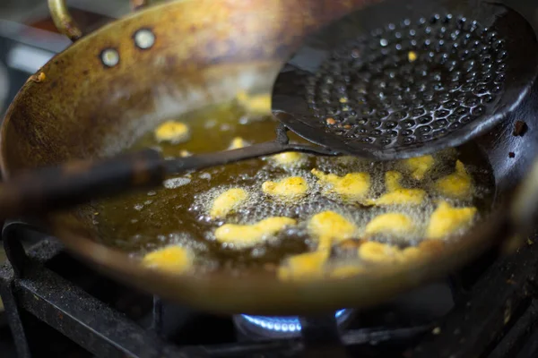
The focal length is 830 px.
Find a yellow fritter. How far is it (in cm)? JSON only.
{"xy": [252, 231], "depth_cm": 62.4}
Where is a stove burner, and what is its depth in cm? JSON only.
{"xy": [278, 325], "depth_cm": 61.2}
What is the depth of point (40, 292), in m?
0.61
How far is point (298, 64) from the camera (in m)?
0.71
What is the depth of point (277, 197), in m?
0.67
